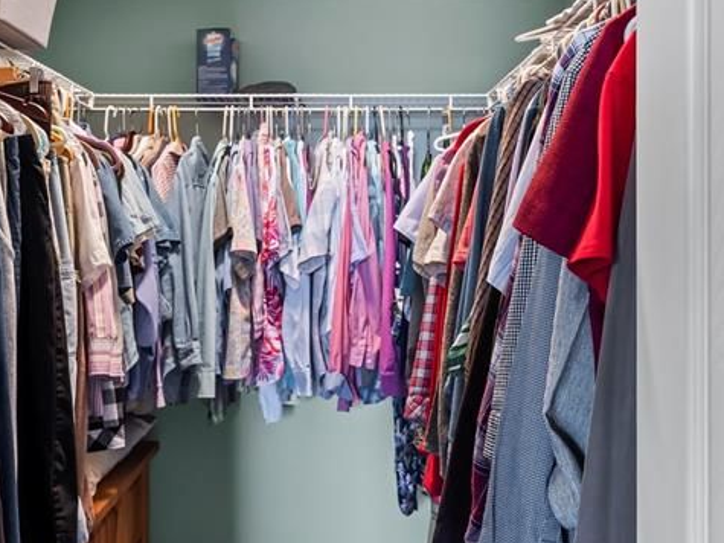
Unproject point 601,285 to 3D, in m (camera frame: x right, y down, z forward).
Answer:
(0.26, 0.02, 1.04)

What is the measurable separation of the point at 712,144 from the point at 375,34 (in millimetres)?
2630

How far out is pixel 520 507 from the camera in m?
1.21

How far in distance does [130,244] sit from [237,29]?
1282 millimetres

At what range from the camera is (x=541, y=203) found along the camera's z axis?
3.47 ft

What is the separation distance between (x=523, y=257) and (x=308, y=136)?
1.92 m

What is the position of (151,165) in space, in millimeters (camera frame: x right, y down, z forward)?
(-611, -307, 2700)

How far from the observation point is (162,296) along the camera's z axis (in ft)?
8.31

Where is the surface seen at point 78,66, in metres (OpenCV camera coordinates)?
(-0.98, -0.70, 3.18)

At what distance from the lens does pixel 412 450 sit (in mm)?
2520

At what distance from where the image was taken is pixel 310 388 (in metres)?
2.76

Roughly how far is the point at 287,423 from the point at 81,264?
159 cm

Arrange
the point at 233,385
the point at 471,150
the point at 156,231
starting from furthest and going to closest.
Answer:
the point at 233,385, the point at 156,231, the point at 471,150

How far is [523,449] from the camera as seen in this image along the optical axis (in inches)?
47.5

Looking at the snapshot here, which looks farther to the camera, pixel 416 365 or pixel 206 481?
pixel 206 481

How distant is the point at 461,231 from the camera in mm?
1899

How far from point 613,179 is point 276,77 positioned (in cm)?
236

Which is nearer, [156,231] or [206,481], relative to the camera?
[156,231]

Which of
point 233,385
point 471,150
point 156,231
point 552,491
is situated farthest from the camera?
point 233,385

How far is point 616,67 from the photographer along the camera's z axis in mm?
1034

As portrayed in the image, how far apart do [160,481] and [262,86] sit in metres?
1.42

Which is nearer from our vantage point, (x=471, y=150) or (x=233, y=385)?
(x=471, y=150)

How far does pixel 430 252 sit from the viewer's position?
6.97ft
